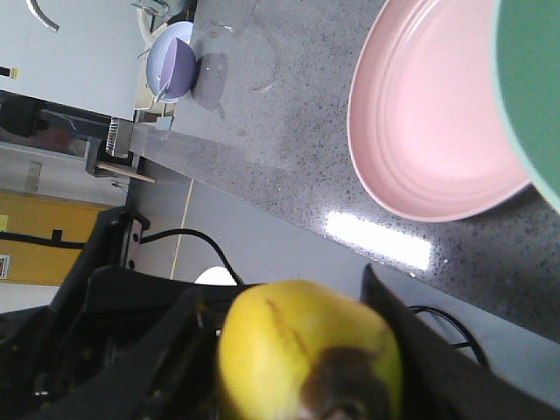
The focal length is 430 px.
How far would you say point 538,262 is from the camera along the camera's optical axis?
0.764 feet

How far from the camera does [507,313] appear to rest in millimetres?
243

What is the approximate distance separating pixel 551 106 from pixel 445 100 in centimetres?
15.1

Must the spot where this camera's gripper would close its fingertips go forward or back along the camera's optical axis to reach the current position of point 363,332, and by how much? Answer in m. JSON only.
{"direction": "back", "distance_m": 0.037}

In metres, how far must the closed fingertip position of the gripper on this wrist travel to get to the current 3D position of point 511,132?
0.109

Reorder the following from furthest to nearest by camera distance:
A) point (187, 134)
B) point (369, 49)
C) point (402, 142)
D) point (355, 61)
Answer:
1. point (187, 134)
2. point (355, 61)
3. point (369, 49)
4. point (402, 142)

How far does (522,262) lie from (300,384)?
8.46 inches

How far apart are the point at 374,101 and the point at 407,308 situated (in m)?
0.282

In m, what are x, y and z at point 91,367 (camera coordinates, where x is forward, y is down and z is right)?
(0.175, 0.067, -0.075)

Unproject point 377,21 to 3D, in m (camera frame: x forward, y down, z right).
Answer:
(0.349, -0.143, 0.081)

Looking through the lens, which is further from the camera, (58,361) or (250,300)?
(58,361)

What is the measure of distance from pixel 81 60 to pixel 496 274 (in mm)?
1716

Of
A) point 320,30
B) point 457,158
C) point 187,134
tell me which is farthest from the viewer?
point 187,134

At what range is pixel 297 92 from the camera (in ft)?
1.670

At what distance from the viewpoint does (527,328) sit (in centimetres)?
23.2

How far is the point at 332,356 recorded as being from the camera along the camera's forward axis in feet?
0.241

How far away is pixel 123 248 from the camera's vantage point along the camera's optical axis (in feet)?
0.691

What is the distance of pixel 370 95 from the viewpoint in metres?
0.354

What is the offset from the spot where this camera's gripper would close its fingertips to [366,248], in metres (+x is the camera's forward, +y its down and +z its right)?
(0.238, 0.008, 0.070)

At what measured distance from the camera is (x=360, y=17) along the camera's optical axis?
42.2 centimetres

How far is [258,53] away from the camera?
0.635m

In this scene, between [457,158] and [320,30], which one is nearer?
[457,158]

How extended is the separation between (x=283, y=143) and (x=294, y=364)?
1.483 feet

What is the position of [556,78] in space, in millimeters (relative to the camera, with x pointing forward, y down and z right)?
(167, -47, 107)

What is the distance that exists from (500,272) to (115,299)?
0.682 ft

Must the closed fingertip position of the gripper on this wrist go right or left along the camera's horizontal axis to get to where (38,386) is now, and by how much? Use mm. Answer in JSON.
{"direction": "left", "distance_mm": 93}

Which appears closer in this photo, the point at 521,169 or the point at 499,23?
the point at 499,23
